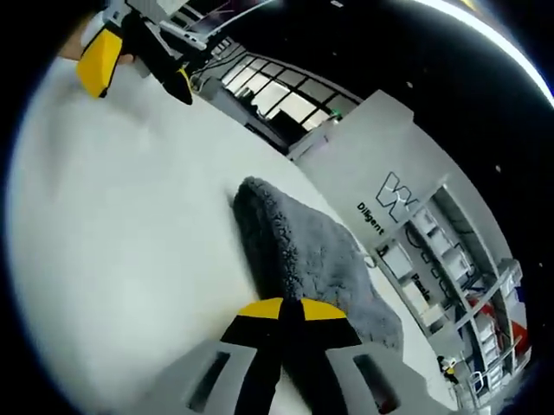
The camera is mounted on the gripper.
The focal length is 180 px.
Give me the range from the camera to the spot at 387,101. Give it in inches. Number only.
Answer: 87
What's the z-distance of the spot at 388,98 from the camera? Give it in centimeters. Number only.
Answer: 219
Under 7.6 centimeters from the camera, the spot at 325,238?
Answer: No
